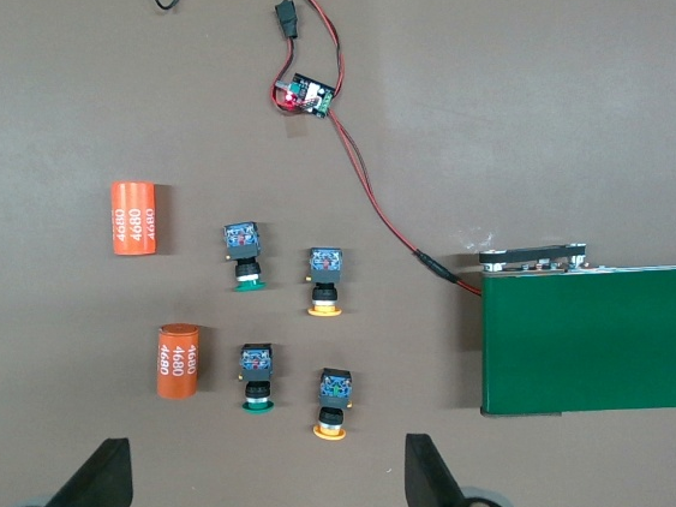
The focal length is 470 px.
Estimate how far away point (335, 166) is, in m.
0.537
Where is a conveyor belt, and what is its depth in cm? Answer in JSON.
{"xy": [585, 339], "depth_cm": 48.1}
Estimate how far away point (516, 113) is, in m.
0.521
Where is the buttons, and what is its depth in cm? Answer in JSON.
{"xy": [257, 363], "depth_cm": 54.2}
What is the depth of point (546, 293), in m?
0.477
